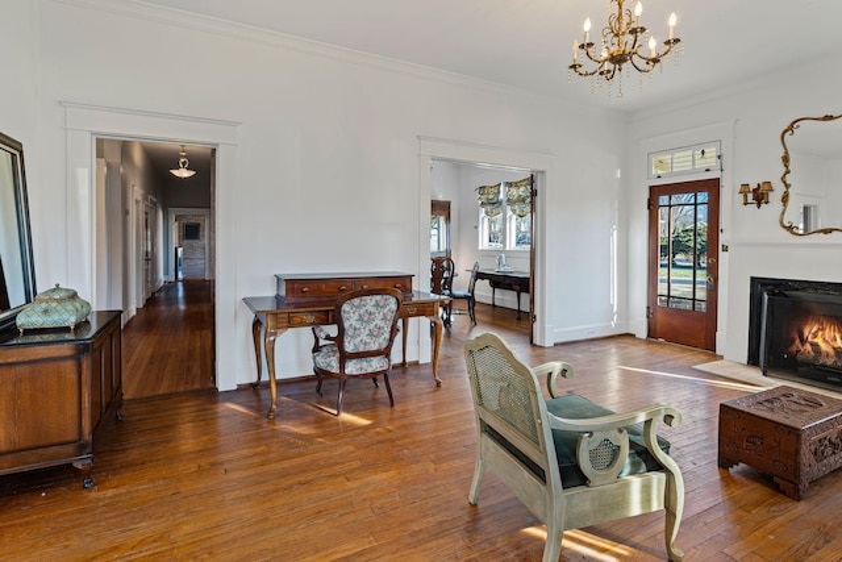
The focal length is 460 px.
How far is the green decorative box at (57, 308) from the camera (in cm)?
249.0
